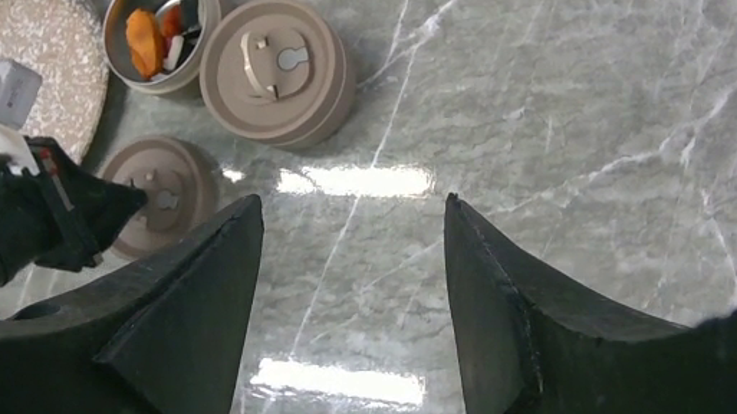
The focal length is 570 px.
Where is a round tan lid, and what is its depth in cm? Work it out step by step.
Pixel: (277, 79)
Edges: (222, 21), (332, 131)
Apparent size = √((332 − 222)² + (131 − 21)²) = 156 px
Real size ≈ 12.5 cm
Distance from the camera = focal length × real size / apparent size = 570 × 12.5 / 156 = 45.7 cm
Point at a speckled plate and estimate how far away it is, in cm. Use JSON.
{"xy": [32, 17], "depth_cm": 60.0}
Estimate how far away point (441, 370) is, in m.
0.423
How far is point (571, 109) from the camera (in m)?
0.427
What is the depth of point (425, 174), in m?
0.452
